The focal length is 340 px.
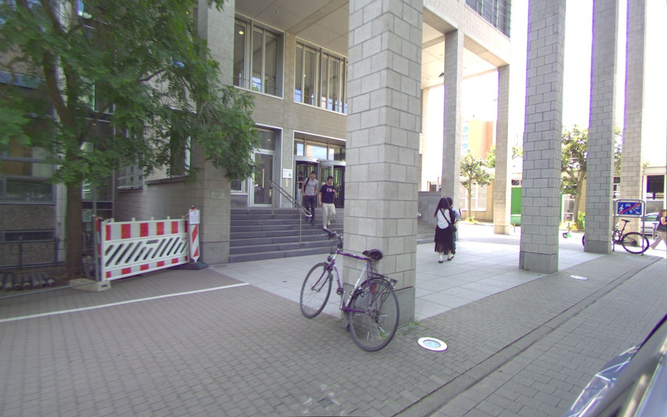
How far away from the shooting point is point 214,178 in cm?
808

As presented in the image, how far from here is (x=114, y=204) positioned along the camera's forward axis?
17.2 meters

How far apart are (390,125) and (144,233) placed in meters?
5.13

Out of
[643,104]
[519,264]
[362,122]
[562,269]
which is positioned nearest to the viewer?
[362,122]

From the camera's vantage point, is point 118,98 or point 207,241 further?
point 207,241

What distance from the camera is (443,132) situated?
50.5ft

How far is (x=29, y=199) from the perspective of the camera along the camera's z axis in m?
10.7

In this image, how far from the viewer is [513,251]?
10.9 meters

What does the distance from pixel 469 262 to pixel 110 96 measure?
8.03m

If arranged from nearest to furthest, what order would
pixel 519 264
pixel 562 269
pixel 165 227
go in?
pixel 165 227, pixel 562 269, pixel 519 264

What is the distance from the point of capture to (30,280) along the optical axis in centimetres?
640

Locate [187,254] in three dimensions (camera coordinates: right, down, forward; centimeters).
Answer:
(-311, 106, 758)

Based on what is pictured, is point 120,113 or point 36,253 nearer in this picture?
point 120,113

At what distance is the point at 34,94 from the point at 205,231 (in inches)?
166

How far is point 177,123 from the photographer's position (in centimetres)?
590

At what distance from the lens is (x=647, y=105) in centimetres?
1452

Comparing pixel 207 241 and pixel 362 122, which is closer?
pixel 362 122

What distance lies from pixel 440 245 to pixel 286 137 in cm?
934

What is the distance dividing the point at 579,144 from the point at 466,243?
18717mm

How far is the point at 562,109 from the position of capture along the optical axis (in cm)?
764

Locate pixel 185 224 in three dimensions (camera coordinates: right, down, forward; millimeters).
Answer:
(-3148, 419, 7548)

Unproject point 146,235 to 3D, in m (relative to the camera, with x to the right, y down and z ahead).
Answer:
(-3.46, 0.56, 6.55)

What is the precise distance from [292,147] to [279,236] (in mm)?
6797
